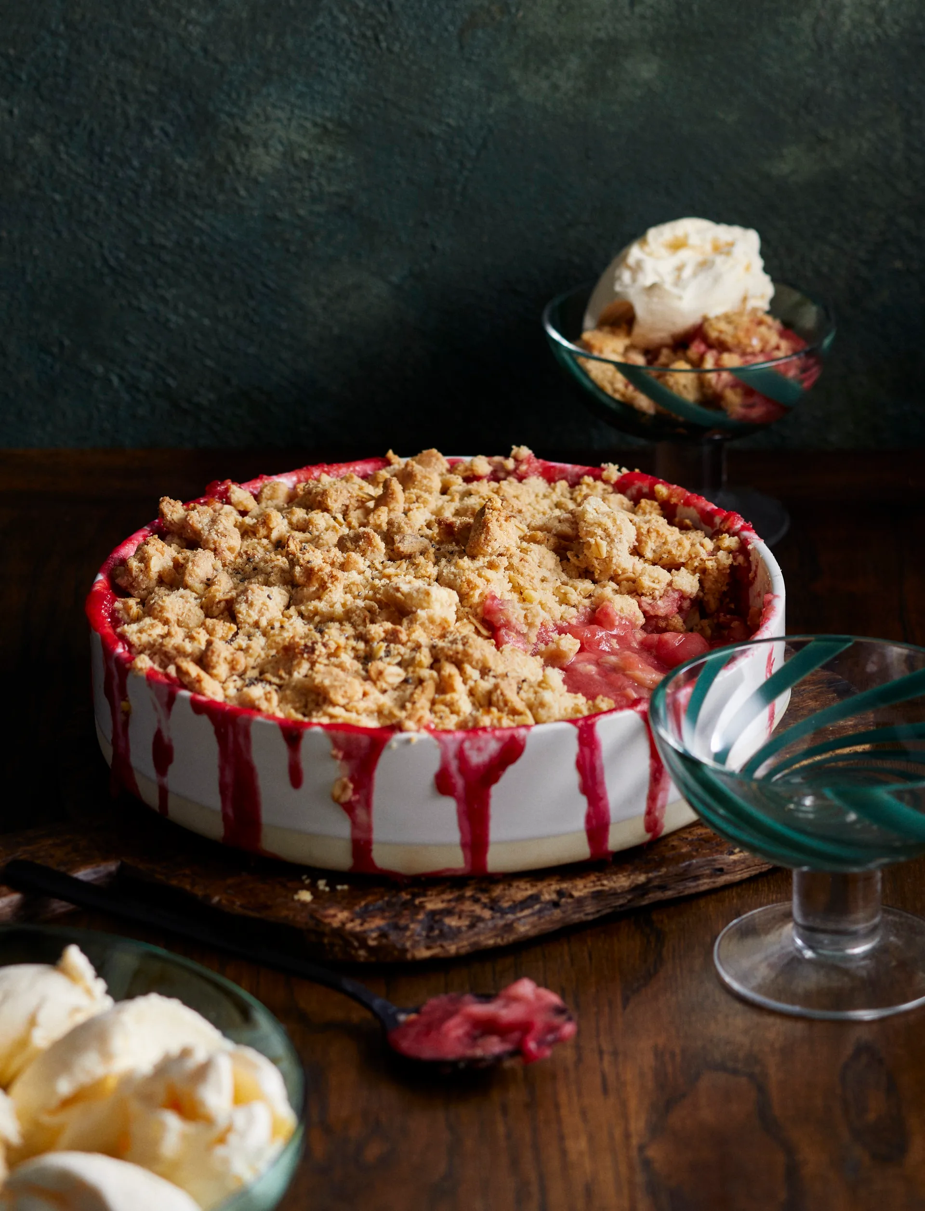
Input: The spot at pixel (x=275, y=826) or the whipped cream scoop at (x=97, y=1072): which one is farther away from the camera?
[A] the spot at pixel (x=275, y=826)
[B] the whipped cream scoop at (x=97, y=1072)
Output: A
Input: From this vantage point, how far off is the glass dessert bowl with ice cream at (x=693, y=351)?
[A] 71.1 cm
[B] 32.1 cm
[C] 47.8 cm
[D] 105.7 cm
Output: D
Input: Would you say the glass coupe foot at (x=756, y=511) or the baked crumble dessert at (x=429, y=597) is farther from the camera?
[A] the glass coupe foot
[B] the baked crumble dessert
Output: A
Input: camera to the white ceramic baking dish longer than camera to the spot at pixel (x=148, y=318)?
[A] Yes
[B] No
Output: B
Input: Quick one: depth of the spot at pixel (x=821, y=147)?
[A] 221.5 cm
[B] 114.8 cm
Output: B
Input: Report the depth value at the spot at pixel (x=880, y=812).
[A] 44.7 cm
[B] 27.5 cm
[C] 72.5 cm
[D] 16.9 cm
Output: C
